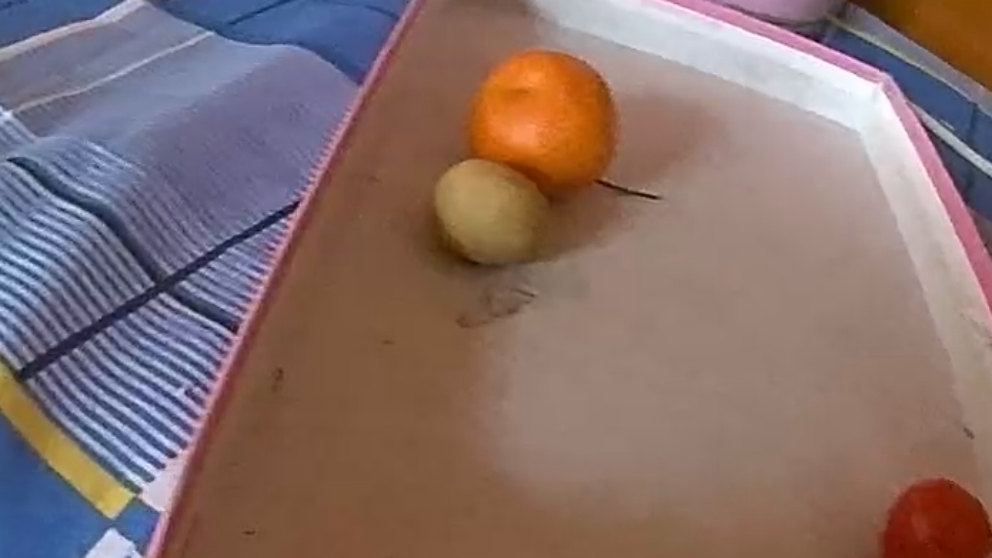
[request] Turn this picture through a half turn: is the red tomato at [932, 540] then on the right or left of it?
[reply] Left
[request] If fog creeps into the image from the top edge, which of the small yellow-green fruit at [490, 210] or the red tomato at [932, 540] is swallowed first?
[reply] The small yellow-green fruit
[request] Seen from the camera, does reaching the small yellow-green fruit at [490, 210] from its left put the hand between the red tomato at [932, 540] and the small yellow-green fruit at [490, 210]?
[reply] No
